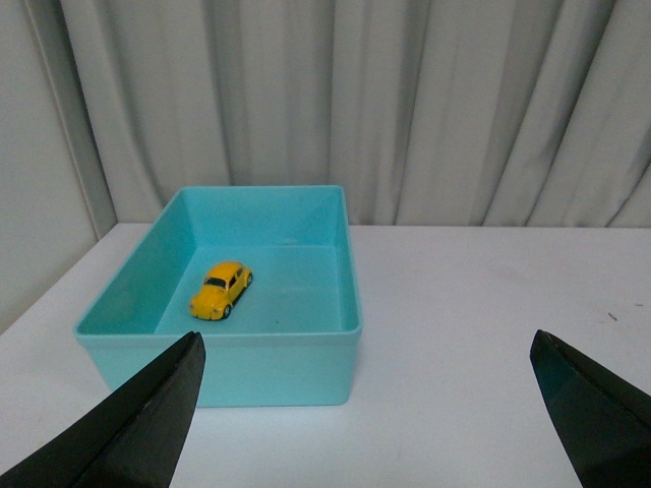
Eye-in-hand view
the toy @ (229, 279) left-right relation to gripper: left
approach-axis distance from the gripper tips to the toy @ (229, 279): 0.325m
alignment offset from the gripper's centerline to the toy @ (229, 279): 0.122m to the left / 0.203m down
